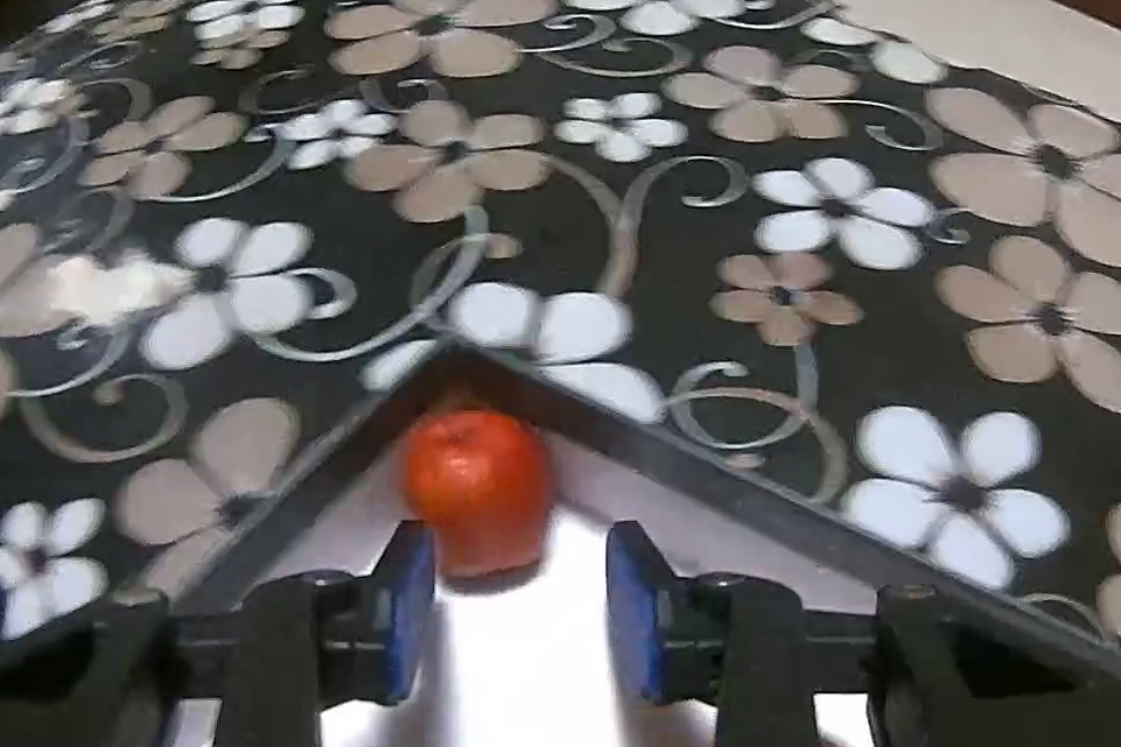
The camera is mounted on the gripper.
Which side of the photo is the black flowery cloth near (x=1016, y=332) on, left or right?
[A] left
[B] right

[B] right

To drag the black flowery cloth near (x=1016, y=332) toward the middle of the image, which side of it do you hold, left or right?
[A] right
[B] left

[B] left

